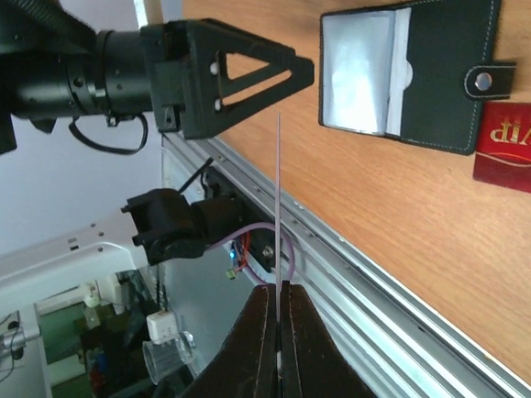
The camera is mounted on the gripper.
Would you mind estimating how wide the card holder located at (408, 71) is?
Maybe 4.0 inches.
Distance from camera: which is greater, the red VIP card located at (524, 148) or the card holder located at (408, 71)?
The more distant is the card holder.
